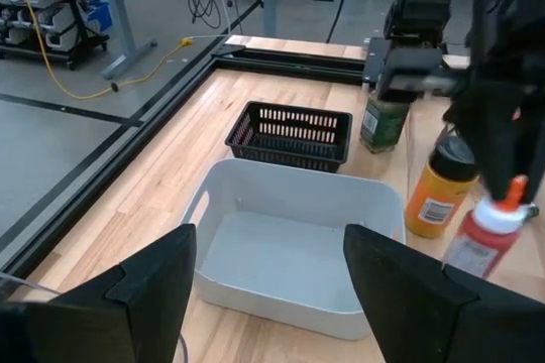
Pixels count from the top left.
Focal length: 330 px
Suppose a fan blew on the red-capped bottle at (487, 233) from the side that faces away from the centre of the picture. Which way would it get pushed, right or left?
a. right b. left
b
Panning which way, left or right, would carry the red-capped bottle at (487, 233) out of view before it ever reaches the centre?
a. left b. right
a
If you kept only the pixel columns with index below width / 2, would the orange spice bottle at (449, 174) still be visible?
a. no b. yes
a
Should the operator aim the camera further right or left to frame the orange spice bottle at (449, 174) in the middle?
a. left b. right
b
